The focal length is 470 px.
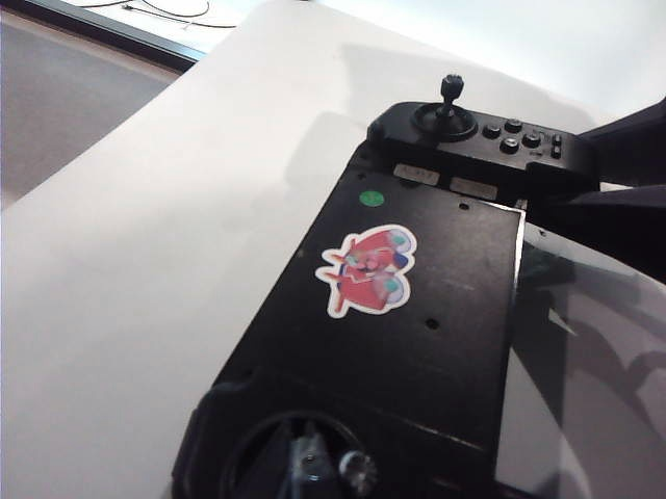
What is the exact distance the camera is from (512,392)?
0.186 meters

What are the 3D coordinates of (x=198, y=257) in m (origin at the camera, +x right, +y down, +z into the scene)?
(-0.059, 0.003, 0.195)

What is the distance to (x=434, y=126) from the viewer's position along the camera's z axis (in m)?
0.221

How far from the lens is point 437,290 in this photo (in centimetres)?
17.2

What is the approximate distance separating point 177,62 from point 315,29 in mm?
1338

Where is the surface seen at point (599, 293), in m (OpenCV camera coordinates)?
(0.129, 0.022, 0.238)

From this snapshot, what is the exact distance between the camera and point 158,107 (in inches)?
10.23

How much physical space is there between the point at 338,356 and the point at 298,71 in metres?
0.239

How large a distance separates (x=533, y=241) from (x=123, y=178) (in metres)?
0.209

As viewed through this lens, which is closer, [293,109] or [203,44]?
[293,109]

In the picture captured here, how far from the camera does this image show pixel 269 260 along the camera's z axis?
0.203 m

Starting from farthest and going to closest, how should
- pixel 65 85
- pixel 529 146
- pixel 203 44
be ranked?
pixel 203 44, pixel 65 85, pixel 529 146

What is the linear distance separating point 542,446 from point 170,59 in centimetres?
164.8

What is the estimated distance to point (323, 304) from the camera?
15.7 cm

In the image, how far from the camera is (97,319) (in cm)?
16.7

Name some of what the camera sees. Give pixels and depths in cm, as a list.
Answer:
- twin stick (451, 92): 21.4 cm

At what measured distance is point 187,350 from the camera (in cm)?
16.6
